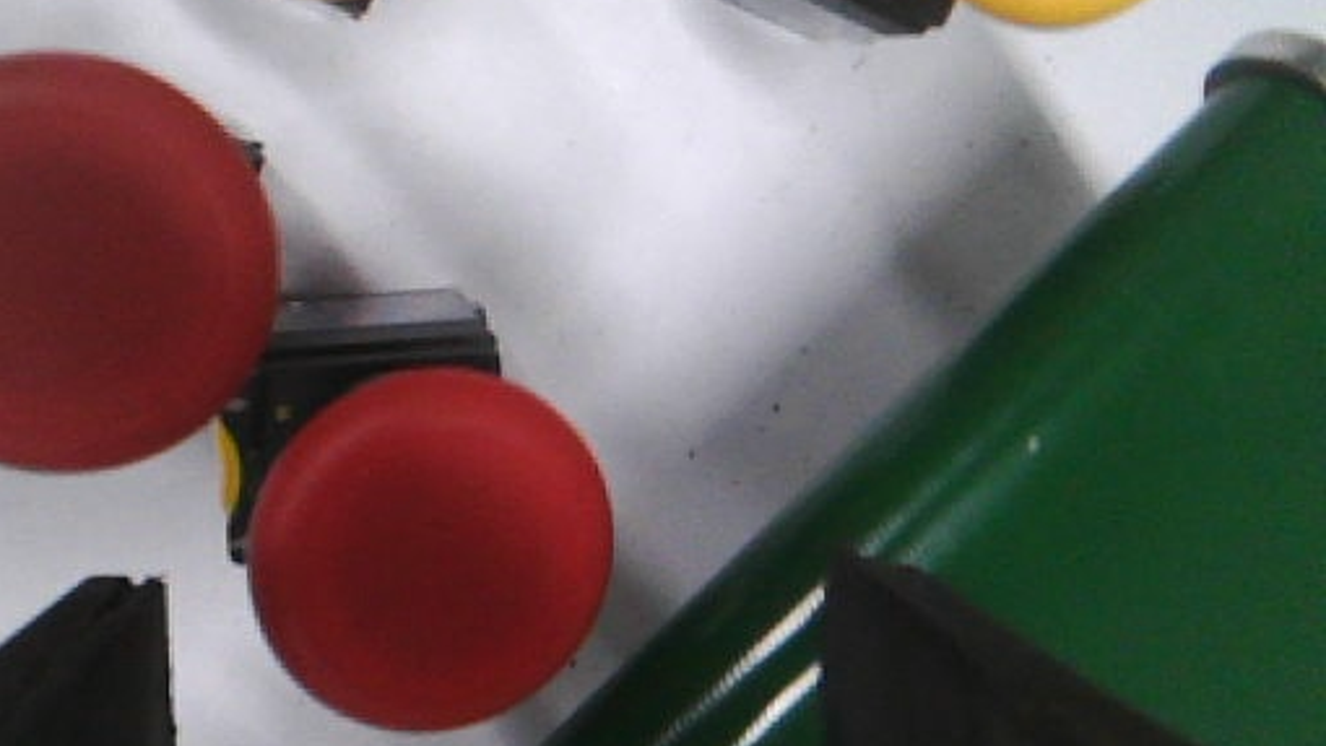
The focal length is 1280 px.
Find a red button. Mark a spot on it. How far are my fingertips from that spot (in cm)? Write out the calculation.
Where the fingertips would meet: pixel (491, 730), depth ~ 11.6 cm
Red button: pixel (58, 263), depth ~ 11.6 cm
Forward = object depth - fingertip depth = 11.6 - 11.6 = 0.0 cm
Right of the fingertips ~ -3.9 cm
Down from the fingertips ~ -4.2 cm
Total distance = sqrt(forward**2 + right**2 + down**2) = sqrt(0.0**2 + (-3.9)**2 + (-4.2)**2) = 5.7 cm
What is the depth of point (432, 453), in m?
0.128
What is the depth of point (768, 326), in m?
0.218
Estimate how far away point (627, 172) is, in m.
0.207
